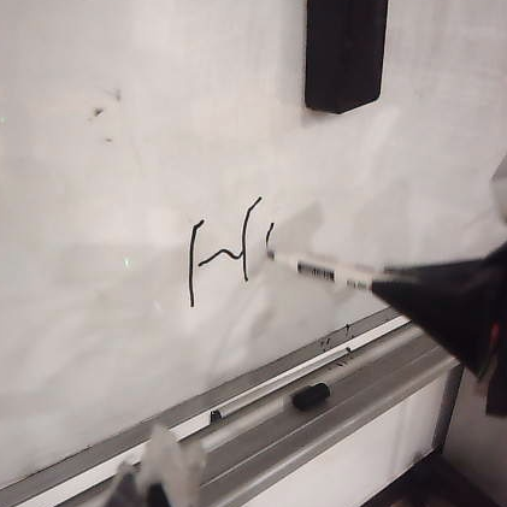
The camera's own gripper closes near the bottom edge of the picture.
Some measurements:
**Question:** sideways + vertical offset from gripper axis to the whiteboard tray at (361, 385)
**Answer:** 0.168 m to the right, then 0.148 m down

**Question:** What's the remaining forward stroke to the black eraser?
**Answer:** roughly 0.224 m

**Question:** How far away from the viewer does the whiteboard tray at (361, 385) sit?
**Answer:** roughly 0.507 m

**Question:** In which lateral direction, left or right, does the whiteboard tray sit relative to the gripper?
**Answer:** right

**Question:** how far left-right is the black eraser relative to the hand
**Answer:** 0.108 m to the right

